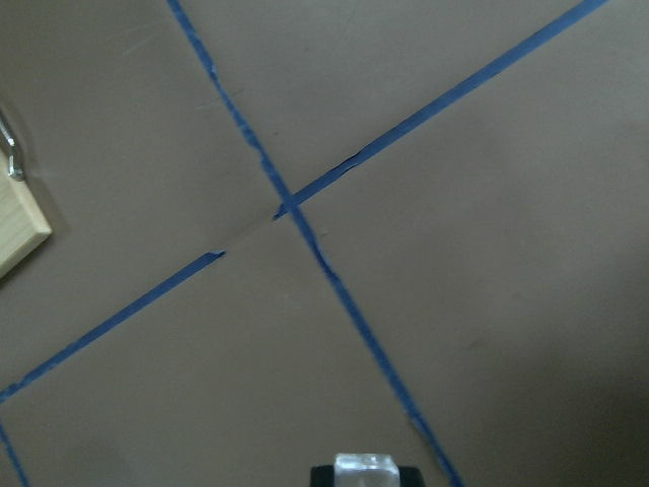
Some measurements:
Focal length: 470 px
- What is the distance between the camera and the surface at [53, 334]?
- 46 cm.
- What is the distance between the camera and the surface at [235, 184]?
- 41 cm.
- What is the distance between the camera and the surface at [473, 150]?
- 36 cm.
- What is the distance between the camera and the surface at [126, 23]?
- 44 cm.
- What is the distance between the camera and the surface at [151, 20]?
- 43 cm.
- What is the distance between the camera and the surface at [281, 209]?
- 40 cm.
